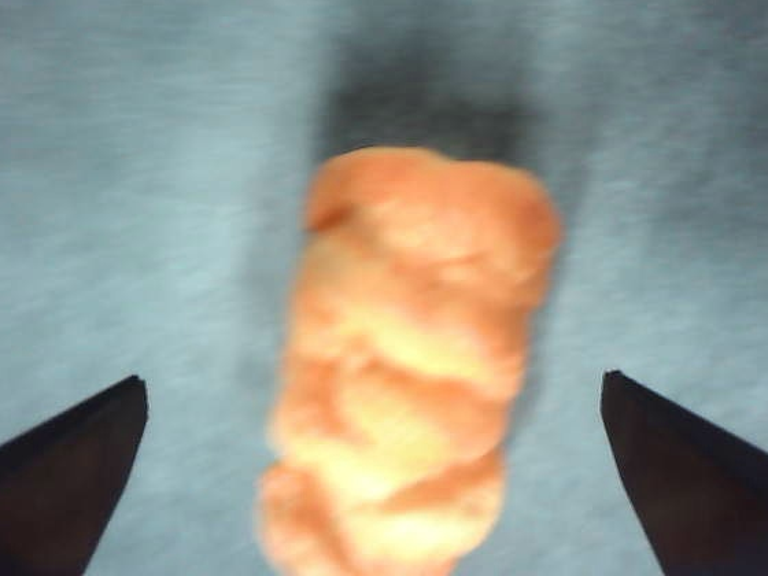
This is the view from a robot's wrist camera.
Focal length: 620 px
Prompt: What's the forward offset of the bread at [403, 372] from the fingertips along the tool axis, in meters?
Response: 0.006

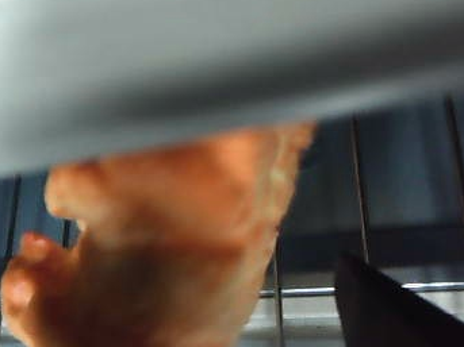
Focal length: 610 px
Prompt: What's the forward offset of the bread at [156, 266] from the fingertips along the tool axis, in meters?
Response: 0.006

